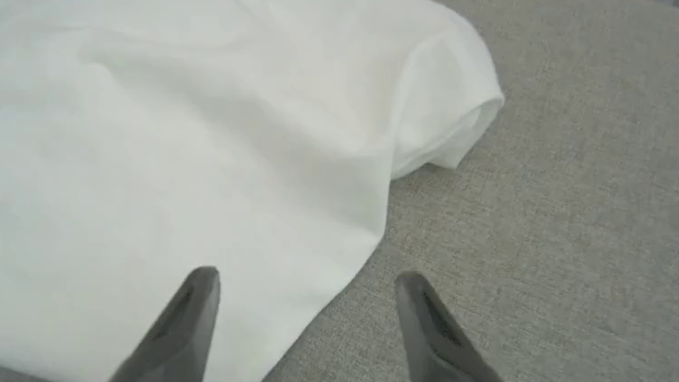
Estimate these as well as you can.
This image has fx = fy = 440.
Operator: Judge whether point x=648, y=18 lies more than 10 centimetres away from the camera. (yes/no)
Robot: Yes.
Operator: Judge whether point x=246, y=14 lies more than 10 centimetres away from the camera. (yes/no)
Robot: Yes.
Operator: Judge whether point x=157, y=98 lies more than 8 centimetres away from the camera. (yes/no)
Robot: Yes.
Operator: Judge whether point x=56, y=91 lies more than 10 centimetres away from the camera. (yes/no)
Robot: Yes.
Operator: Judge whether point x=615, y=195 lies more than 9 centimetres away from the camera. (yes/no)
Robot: Yes.
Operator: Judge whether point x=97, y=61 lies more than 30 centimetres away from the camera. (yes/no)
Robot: No.
